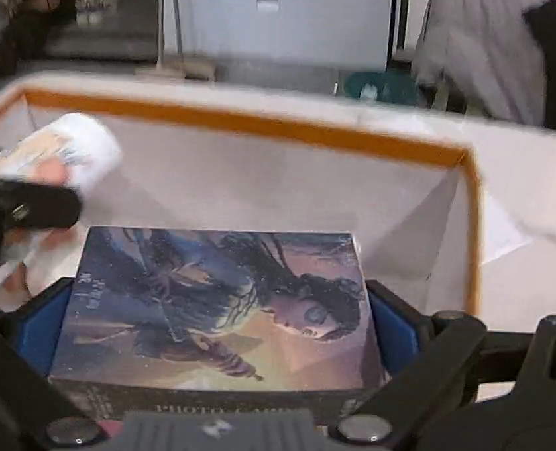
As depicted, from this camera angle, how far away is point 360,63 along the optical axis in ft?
6.012

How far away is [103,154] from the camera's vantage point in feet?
0.672

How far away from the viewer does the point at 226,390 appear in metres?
0.106

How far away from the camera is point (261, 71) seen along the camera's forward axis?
73.44 inches

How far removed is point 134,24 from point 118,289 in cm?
258.8

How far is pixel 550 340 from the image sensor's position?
0.268 ft

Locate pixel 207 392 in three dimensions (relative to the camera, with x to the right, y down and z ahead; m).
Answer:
(-0.015, 0.037, 0.105)

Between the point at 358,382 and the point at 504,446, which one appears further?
the point at 358,382

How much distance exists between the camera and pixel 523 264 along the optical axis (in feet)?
1.100

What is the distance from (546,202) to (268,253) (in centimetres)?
33.6

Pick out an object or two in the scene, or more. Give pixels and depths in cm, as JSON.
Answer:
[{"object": "photo card box", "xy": [221, 305], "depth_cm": 12.1}, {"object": "orange box", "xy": [295, 126], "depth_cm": 26.4}]

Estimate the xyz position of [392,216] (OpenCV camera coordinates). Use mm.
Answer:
(68, -4, 290)

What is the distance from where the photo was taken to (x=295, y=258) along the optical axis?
0.437 feet

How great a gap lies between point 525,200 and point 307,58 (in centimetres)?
161.3

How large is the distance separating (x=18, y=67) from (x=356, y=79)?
160.0 cm

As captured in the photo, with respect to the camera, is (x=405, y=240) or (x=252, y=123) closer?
(x=252, y=123)

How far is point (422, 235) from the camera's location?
0.962 feet

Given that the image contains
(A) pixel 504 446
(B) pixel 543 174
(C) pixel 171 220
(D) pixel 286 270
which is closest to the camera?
(A) pixel 504 446
